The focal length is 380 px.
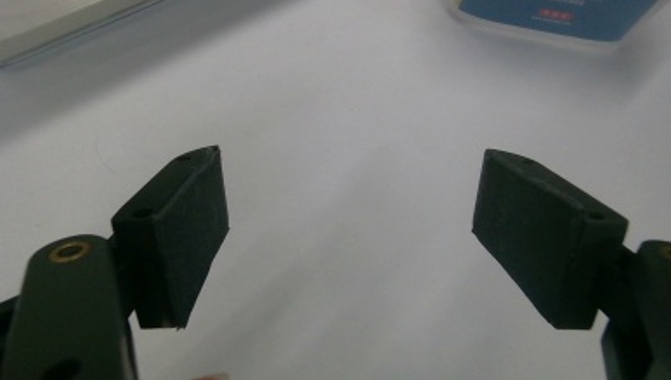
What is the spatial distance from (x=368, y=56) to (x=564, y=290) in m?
0.170

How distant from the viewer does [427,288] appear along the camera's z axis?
0.157 metres

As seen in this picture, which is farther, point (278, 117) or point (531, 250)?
point (278, 117)

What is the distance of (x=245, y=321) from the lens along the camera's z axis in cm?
14.3

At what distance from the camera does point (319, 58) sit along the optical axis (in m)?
0.212

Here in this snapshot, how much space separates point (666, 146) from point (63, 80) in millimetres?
321

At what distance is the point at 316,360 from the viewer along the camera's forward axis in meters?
0.140

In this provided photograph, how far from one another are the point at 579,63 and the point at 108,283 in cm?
27.1

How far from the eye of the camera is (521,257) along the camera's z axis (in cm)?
9.2

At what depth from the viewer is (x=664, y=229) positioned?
181mm

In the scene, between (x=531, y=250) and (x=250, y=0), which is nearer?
(x=531, y=250)

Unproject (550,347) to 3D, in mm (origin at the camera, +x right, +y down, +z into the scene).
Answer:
(85, 62, 151)

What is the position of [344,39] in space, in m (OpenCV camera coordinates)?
(0.005, -0.089, 0.220)

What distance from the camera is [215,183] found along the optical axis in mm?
100

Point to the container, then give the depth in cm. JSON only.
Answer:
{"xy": [557, 7], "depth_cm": 21.3}

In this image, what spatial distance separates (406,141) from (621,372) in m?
0.138

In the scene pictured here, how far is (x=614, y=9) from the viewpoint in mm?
208

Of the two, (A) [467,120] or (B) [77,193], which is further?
(A) [467,120]
